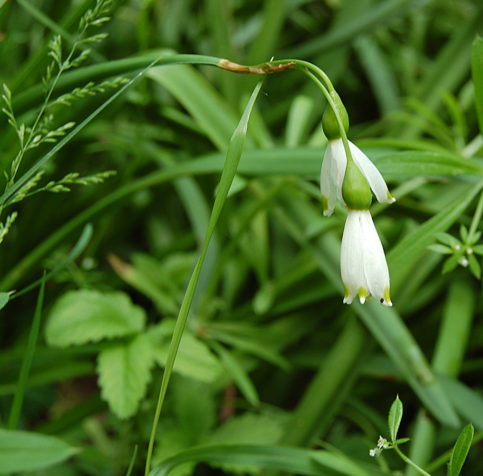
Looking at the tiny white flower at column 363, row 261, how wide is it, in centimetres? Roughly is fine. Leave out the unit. 1
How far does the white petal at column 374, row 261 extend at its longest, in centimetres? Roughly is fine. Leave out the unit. 2
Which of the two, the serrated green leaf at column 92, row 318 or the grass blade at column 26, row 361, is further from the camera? serrated green leaf
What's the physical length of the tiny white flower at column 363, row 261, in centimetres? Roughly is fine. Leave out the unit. 2
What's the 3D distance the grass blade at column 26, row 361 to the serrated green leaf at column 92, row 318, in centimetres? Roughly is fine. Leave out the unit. 5
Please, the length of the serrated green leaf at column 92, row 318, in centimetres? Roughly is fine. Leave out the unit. 3
